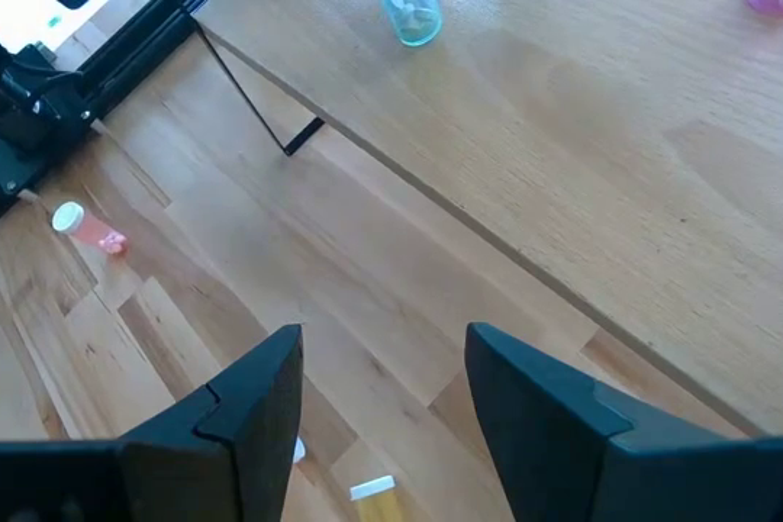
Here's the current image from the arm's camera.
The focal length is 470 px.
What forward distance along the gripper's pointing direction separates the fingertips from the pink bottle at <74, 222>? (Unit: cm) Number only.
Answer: 27.3
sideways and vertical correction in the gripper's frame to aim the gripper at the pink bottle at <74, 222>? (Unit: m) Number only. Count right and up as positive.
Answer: [-0.236, -0.049]
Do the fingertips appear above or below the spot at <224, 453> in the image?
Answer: above
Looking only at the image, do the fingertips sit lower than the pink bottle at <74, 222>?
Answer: yes
